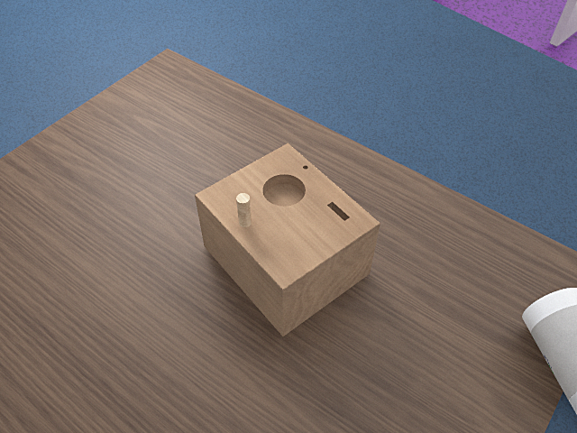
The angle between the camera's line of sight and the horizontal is 51°.
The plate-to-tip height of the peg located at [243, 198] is 30 millimeters.
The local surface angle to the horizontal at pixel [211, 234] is 90°.
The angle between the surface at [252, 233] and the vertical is 90°.
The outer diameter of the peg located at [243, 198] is 10 millimeters.
